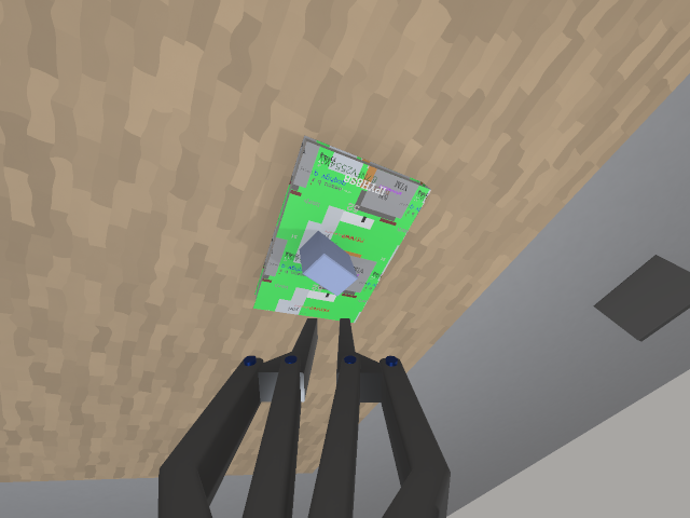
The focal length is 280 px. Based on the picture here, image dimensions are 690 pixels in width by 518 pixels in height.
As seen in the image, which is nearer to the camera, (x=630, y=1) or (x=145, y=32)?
(x=145, y=32)

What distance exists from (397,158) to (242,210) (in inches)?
7.29

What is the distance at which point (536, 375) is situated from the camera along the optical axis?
224.6 centimetres

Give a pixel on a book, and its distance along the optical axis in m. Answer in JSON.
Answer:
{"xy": [347, 219], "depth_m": 0.317}

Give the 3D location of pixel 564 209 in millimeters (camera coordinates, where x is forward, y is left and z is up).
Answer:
(1302, -1023, 229)

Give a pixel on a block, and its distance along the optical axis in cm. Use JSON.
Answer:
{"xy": [327, 263], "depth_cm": 28.4}

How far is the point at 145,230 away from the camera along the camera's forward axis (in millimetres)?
305

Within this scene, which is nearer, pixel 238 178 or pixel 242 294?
pixel 238 178

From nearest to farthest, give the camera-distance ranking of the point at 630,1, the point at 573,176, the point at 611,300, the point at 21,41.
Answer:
1. the point at 21,41
2. the point at 630,1
3. the point at 573,176
4. the point at 611,300

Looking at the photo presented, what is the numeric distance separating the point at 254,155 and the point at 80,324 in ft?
1.041

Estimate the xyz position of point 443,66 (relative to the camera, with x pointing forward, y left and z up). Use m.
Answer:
(0.273, -0.096, 0.188)

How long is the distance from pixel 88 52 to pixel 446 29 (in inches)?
11.82

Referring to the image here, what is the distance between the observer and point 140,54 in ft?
0.738

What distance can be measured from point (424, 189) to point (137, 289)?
0.365 meters

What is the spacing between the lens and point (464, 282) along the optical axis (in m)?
0.456

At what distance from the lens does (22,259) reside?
297mm

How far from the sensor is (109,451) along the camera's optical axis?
526mm

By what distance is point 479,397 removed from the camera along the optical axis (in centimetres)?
227.2

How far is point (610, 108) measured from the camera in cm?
33.4
